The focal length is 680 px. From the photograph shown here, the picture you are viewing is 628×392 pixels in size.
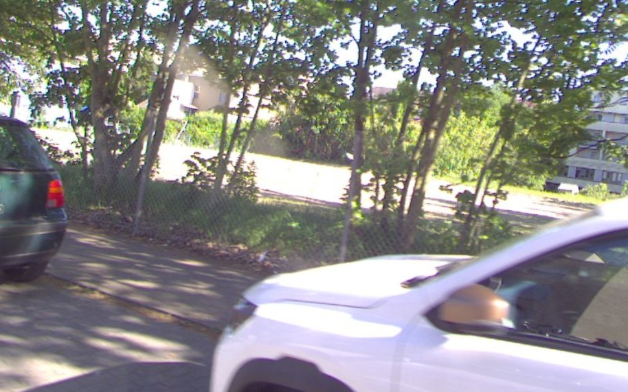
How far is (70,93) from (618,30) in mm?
8442

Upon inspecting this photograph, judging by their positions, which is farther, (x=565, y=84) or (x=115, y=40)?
(x=115, y=40)

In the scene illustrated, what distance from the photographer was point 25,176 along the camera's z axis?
544 centimetres

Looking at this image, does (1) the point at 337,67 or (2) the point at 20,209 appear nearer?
(2) the point at 20,209

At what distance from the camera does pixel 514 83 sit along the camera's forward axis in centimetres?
828

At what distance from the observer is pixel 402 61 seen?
34.8 feet

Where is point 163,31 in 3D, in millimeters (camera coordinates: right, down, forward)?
(-2614, -2758, 11804)

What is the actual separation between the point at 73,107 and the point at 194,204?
296 centimetres

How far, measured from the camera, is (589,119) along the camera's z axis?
34.5 feet

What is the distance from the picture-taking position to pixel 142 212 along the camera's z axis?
28.8 ft

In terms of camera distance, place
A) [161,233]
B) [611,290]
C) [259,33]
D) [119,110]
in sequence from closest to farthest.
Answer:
[611,290], [161,233], [119,110], [259,33]

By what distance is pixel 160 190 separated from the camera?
34.8 ft

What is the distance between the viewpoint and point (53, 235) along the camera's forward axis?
222 inches

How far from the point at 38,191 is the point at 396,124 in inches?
154

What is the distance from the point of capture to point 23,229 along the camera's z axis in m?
5.28

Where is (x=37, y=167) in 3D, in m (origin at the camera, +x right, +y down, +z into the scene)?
(-2.27, -0.24, 5.71)

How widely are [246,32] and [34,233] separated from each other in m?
7.39

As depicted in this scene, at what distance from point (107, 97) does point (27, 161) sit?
4.82m

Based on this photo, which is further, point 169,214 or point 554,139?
point 554,139

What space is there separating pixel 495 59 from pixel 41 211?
5596 millimetres

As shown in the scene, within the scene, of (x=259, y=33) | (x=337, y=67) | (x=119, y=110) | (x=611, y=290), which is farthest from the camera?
(x=259, y=33)

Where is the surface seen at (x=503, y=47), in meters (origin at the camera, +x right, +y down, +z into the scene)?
(2.87, -2.16, 10.03)

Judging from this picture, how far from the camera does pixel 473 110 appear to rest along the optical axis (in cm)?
932
